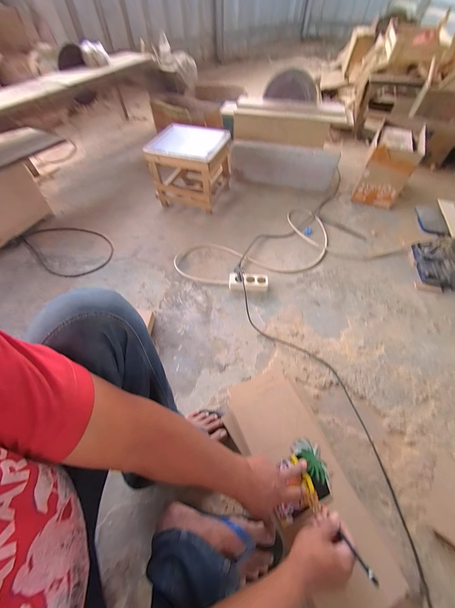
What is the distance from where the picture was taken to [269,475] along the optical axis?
439mm

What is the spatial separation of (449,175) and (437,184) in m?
0.064

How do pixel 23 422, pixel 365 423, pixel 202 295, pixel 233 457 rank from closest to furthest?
1. pixel 23 422
2. pixel 233 457
3. pixel 365 423
4. pixel 202 295

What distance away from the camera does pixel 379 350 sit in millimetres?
756

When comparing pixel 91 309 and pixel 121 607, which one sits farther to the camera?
pixel 121 607

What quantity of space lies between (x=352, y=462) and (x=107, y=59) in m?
2.203

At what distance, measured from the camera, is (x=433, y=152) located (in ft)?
4.527

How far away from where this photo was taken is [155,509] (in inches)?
20.96

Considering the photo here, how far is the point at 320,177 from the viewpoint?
125.3 cm

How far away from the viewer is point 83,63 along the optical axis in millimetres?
1265

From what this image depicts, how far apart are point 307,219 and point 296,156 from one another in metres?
0.377

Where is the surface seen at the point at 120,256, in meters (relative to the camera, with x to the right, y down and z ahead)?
(-0.497, -0.220, 1.030)

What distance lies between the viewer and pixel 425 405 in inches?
26.10

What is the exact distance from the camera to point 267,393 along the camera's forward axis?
2.025ft

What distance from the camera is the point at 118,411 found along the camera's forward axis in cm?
28.2

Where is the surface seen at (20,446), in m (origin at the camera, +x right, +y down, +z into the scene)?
(-0.189, 0.130, 0.204)

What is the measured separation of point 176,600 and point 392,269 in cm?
119.5

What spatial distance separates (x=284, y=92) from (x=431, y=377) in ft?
4.619

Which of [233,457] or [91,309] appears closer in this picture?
[91,309]

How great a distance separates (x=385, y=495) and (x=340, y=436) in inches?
5.81

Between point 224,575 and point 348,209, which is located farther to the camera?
point 348,209

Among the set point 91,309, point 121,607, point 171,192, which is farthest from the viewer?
point 171,192

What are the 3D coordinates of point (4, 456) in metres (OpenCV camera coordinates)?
(-0.189, 0.129, 0.189)
